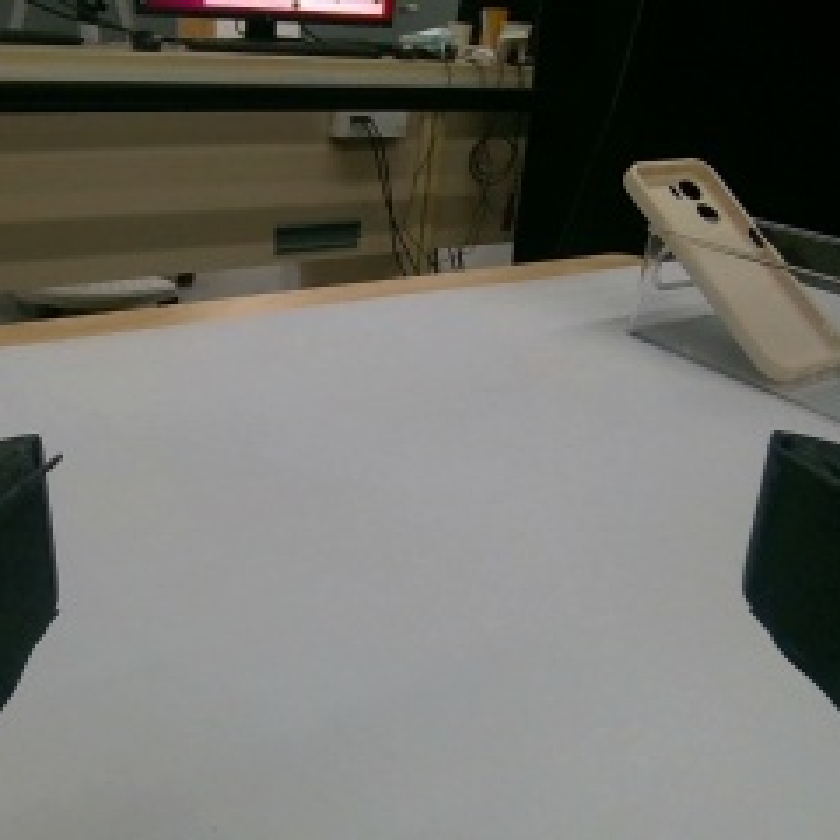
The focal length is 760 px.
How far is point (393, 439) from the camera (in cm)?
36.6
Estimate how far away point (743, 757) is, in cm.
20.8
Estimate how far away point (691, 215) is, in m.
0.50
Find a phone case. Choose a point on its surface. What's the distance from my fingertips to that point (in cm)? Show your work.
Where the fingertips would meet: pixel (381, 469), depth ≈ 11.4 cm
Phone case: pixel (782, 327), depth ≈ 44.6 cm
Forward = object depth - fingertip depth = 44.6 - 11.4 = 33.2 cm
Right of the fingertips ≈ 26.6 cm
Down from the fingertips ≈ -6.2 cm
Total distance = sqrt(forward^2 + right^2 + down^2) = sqrt(33.2^2 + 26.6^2 + (-6.2)^2) = 43.0 cm
